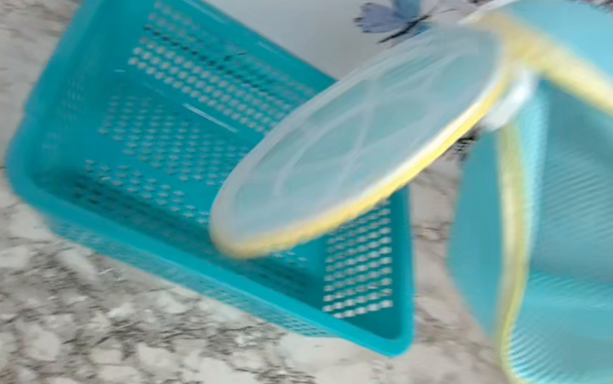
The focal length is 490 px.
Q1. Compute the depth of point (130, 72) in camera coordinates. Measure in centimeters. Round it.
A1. I'd say 49 cm.

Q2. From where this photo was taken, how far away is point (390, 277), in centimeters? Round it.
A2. It's about 47 cm away.

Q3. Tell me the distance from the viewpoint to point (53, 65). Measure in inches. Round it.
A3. The camera is 13 in from point (53, 65).

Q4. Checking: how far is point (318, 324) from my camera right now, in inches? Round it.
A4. Depth: 15 in.

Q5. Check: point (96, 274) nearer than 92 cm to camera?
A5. Yes

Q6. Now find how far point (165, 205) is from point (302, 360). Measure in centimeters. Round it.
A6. Estimated: 19 cm.

